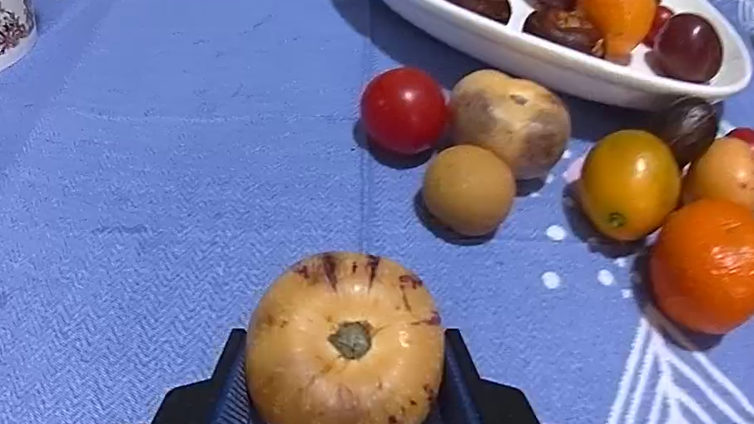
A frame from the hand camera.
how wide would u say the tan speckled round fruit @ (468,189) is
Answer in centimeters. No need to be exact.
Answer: Probably around 3 cm.
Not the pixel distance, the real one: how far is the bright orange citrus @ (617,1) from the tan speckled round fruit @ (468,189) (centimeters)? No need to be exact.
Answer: 15 cm or so.
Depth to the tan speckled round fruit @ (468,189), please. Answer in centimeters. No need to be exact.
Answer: About 15 cm.
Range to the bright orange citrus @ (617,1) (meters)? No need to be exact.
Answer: Somewhere near 0.21 m.
